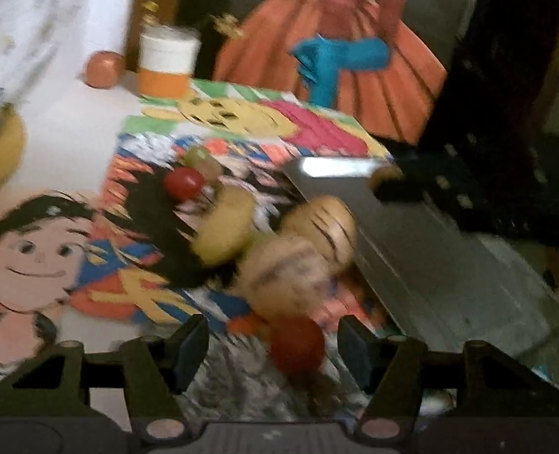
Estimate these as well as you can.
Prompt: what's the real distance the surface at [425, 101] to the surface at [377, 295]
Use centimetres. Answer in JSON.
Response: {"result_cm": 86.5}

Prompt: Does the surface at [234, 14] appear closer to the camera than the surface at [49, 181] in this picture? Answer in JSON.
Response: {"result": false}

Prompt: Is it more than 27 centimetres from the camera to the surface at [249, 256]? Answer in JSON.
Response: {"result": false}

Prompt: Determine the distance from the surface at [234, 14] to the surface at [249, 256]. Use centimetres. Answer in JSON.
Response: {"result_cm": 71.0}

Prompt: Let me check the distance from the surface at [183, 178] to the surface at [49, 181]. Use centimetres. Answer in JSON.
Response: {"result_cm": 11.8}

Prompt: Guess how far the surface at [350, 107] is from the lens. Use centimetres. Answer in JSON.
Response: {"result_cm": 90.1}

